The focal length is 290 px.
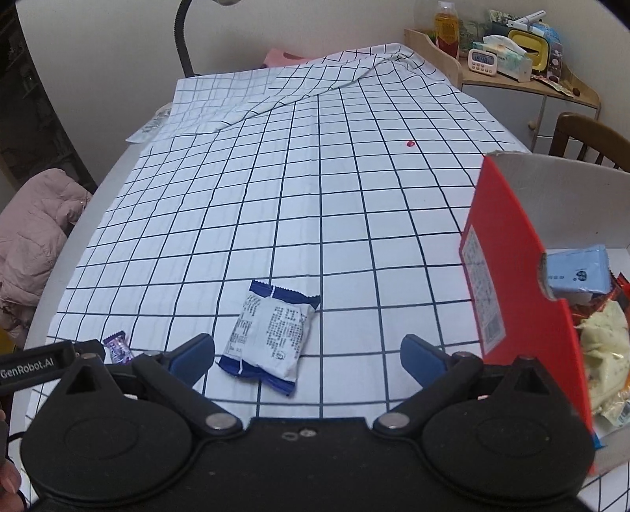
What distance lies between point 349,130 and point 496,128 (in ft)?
0.873

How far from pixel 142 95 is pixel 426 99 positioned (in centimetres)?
86.9

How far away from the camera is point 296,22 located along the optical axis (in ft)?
2.092

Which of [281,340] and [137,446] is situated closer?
[137,446]

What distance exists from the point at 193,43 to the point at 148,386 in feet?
3.221

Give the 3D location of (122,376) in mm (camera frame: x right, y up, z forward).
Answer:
(-58, -34, 74)

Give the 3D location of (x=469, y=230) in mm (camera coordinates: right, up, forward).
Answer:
(136, 33, 221)

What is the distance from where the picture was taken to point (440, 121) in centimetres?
41.7

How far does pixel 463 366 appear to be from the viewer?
0.079 meters

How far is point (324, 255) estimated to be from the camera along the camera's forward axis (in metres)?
0.280

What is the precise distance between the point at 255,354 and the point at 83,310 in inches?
9.84

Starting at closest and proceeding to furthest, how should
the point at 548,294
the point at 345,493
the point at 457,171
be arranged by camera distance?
the point at 345,493 → the point at 548,294 → the point at 457,171

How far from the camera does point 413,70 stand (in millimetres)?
548

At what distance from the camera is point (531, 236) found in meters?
0.127

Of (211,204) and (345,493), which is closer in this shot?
(345,493)

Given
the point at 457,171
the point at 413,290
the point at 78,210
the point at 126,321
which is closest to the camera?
the point at 413,290

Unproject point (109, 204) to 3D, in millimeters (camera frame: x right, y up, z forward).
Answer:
(-350, 113, 420)

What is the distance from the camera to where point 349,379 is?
0.205 meters

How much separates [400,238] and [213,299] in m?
0.189

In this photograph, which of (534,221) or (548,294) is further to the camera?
(534,221)

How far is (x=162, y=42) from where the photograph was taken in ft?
2.007

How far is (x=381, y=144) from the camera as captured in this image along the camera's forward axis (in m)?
0.386

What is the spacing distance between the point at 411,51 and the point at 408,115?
321mm
